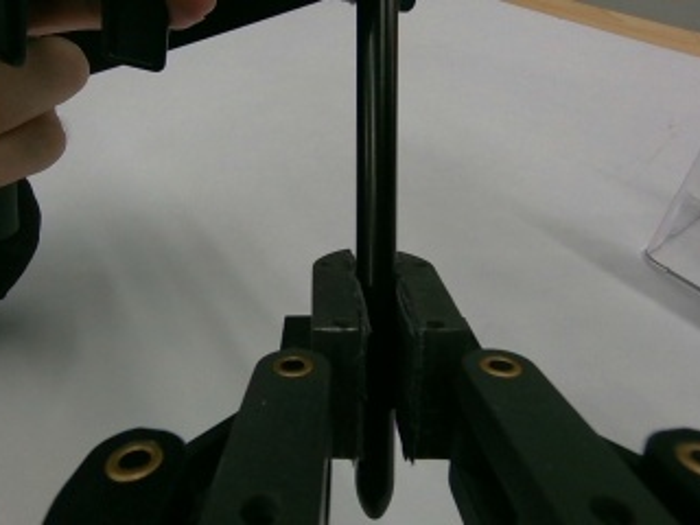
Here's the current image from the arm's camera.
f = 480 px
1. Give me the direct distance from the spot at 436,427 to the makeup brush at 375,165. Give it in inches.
About 1.7 inches, straight-line.
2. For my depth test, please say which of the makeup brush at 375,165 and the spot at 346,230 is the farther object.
That would be the spot at 346,230.
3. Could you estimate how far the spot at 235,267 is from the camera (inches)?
9.2 inches.
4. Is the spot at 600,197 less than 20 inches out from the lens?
Yes
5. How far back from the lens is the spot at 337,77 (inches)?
The depth is 14.6 inches.
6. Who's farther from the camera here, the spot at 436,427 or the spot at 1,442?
The spot at 1,442 is further away.
